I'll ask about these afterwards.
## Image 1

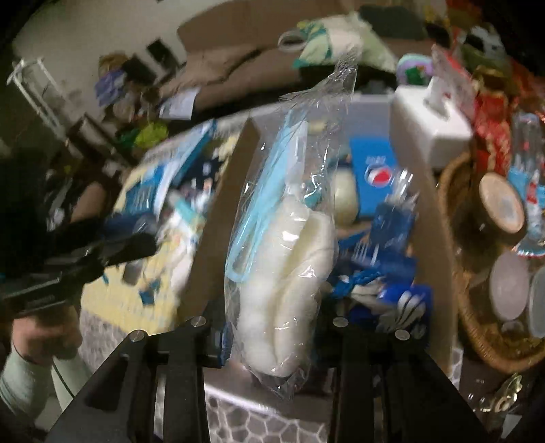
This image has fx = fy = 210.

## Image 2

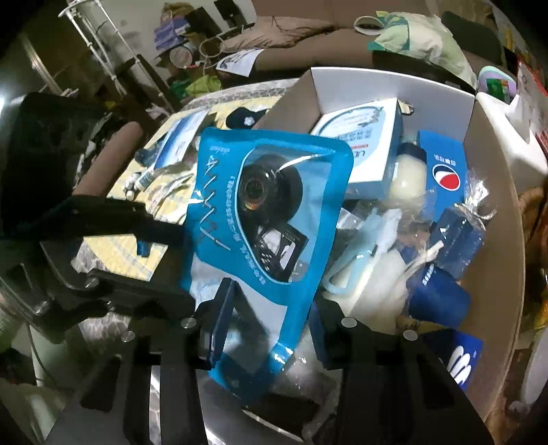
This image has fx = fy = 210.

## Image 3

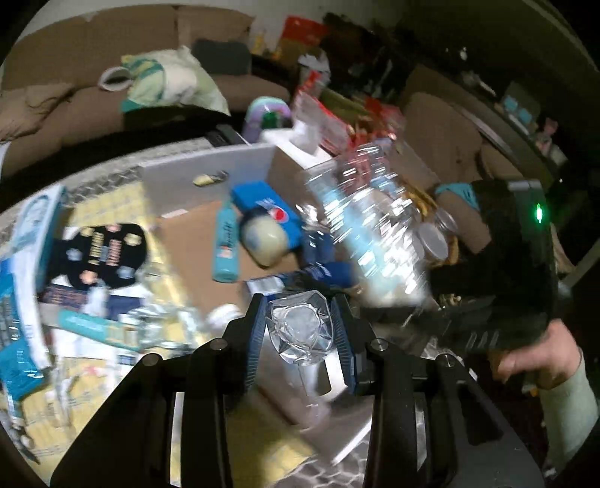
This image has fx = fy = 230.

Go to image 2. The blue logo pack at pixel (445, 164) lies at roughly 7.6 inches from the camera.
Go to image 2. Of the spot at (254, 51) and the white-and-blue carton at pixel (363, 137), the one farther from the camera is the spot at (254, 51).
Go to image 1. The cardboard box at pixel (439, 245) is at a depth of 5.9 inches.
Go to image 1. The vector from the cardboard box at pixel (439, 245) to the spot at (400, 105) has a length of 11.5 inches.
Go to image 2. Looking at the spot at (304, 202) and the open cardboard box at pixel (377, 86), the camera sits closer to the spot at (304, 202).
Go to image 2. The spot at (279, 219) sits 4.0 inches from the camera.
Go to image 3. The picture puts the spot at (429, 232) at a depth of 17.2 inches.
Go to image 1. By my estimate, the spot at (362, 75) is 27.1 inches from the camera.
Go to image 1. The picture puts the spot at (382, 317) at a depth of 5.4 inches.
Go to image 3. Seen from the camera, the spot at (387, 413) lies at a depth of 1.8 inches.
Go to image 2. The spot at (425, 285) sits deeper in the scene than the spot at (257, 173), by 0.8 inches.
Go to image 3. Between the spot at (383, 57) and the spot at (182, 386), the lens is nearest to the spot at (182, 386).
